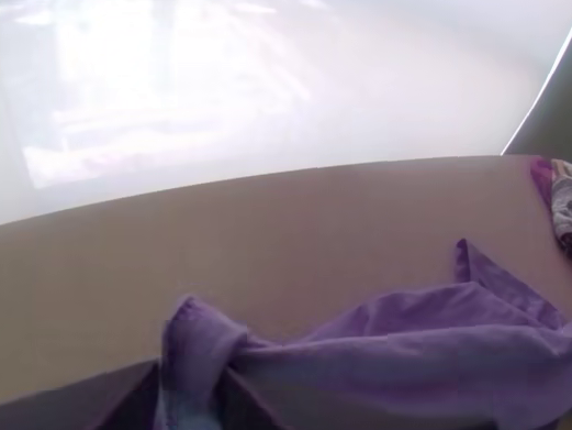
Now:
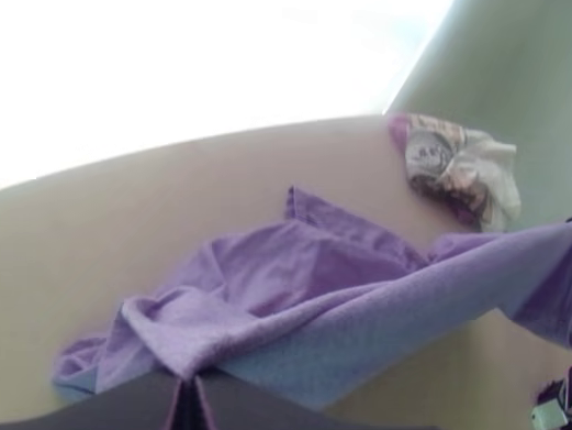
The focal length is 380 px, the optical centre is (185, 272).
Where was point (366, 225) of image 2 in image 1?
[528, 293]
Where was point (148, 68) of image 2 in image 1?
[279, 73]
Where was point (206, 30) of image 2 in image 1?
[346, 35]
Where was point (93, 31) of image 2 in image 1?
[219, 19]
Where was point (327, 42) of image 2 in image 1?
[463, 66]
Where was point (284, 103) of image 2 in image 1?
[415, 132]
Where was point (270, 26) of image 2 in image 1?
[411, 41]
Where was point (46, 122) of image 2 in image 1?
[154, 124]
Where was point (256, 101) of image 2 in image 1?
[388, 126]
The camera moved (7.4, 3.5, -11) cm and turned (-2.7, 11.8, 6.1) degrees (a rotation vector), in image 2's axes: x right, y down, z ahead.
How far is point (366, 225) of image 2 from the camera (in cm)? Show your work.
Same point in image 1: (528, 293)
Lens distortion: too large to triangulate
Estimated depth ≈ 49.3 cm
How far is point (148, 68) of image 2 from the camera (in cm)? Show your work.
Same point in image 1: (279, 73)
Lens distortion: too large to triangulate
Estimated depth ≈ 64.2 cm
